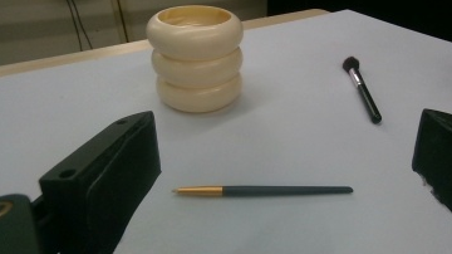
**Determine the physical width of the cream ribbed holder at (195,33). Report lengths in centimeters. A rough figure will do.**
10 centimeters

**Which one is less deep in the scene, the cream ribbed holder at (195,33) or the black makeup brush at (352,63)?**
the cream ribbed holder

**How far is the cream ribbed holder at (195,33) away from the black makeup brush at (352,63) in centimeters? A rough figure will do.**
25 centimeters

